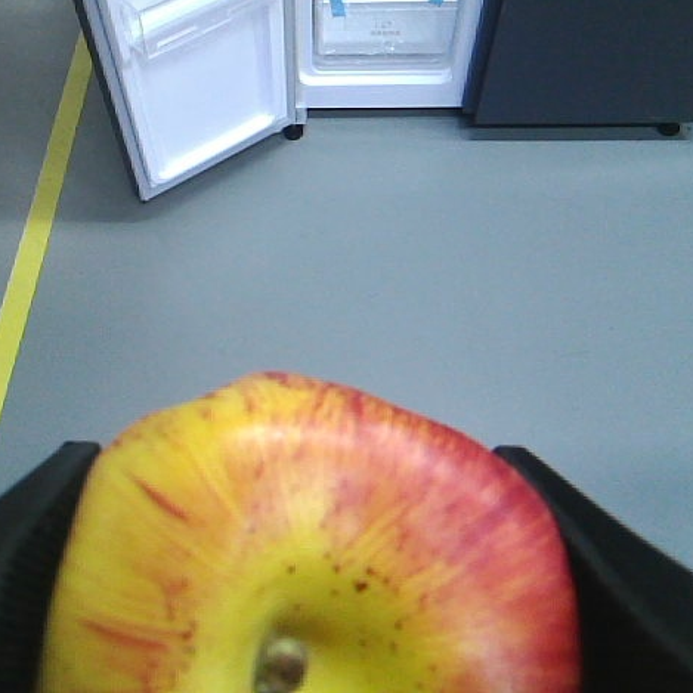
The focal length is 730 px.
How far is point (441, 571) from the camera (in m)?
0.09
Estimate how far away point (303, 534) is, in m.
0.09
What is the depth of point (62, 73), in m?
1.78
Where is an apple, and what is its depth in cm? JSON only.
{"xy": [285, 534], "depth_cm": 8.6}
